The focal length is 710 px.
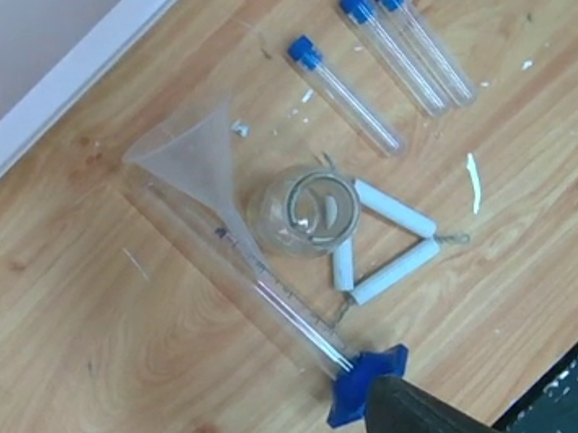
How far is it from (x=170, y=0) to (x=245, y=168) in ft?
0.509

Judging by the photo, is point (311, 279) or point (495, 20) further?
point (495, 20)

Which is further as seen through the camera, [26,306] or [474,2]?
[474,2]

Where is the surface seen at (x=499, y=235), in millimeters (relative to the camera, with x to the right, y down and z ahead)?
(116, 12, 426)

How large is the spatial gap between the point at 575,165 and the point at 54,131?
29.4 centimetres

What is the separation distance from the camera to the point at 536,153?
0.431 m

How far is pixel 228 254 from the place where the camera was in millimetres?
387

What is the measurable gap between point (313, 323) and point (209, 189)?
0.314 ft

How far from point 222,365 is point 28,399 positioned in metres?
0.111

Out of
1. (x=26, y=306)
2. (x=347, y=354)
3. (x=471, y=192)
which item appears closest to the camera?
(x=26, y=306)

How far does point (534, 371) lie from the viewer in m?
0.429

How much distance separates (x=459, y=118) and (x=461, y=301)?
103mm

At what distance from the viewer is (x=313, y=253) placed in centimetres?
35.3

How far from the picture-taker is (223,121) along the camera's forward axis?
0.352 metres

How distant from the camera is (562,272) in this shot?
0.434m

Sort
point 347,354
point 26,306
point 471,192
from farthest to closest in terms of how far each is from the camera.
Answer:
point 471,192 > point 347,354 > point 26,306

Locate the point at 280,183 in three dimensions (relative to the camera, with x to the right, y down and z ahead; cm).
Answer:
(-0.5, -1.5, 33.7)

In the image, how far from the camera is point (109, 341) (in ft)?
1.241

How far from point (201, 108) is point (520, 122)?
180mm

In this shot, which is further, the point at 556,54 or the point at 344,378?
the point at 556,54

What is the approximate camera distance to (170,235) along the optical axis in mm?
386

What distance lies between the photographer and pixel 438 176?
1.375 feet

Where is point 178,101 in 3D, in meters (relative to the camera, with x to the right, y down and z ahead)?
(-0.062, -0.062, 0.389)
